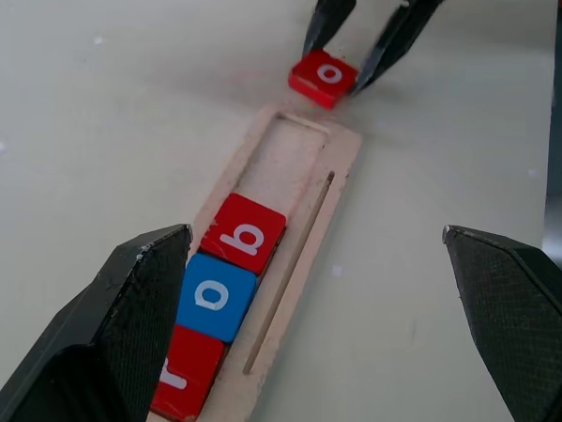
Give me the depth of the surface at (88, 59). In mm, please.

218 mm.

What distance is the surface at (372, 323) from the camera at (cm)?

16.1 cm.

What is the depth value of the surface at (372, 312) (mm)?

164 mm.

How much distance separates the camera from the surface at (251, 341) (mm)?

152 mm.

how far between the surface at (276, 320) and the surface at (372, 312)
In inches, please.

1.7 in.

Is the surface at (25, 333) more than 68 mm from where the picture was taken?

Yes.

